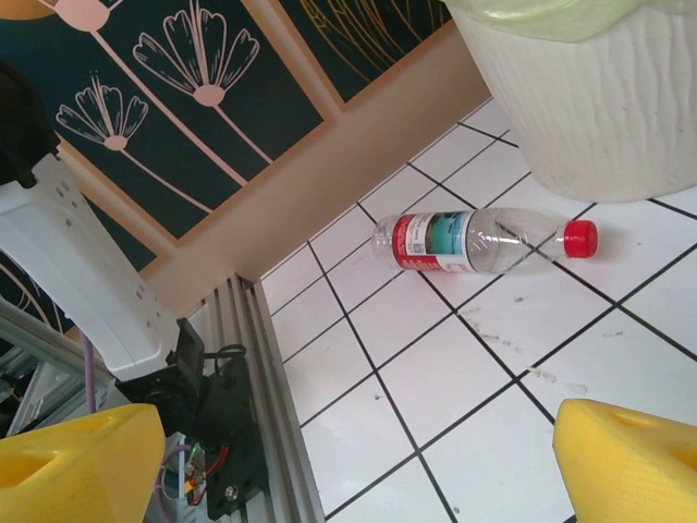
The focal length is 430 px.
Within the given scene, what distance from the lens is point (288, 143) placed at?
68.4 centimetres

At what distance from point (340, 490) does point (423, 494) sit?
0.079m

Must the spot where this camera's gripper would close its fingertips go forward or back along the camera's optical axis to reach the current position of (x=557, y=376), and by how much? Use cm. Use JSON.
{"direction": "forward", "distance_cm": 23.7}

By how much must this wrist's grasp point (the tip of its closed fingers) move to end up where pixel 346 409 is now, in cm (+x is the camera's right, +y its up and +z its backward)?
(-0.3, -10.7, -33.2)

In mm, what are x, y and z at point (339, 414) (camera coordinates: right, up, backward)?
(-9, -147, -425)

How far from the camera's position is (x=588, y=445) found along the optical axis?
0.080 metres

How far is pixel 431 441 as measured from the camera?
1.156ft

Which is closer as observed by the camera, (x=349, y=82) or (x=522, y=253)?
(x=522, y=253)

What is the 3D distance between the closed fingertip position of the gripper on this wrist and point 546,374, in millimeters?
291

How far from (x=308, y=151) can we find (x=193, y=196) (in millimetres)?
197

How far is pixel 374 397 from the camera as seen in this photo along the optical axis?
415mm

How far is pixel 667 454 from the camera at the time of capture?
0.215 feet

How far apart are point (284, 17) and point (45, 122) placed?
1.330 feet

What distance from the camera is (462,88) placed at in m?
0.723

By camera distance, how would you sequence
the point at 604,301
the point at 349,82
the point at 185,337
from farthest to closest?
the point at 349,82 > the point at 185,337 > the point at 604,301

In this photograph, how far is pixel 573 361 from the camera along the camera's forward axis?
330 millimetres

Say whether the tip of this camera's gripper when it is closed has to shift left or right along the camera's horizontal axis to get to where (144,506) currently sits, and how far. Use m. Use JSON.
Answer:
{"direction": "left", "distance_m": 0.044}

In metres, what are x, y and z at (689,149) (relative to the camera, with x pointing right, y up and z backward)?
(0.271, 0.092, -0.338)

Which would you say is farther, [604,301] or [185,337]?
[185,337]

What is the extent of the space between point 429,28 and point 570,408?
0.713m

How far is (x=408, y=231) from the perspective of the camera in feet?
1.478

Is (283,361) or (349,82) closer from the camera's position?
(283,361)

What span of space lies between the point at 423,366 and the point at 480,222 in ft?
0.477

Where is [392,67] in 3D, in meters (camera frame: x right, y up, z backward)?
(0.071, 0.316, -0.680)

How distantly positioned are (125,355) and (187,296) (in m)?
0.387

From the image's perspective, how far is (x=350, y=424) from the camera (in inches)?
16.12

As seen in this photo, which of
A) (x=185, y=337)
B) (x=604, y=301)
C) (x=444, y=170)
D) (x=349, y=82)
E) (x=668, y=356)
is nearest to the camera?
(x=668, y=356)
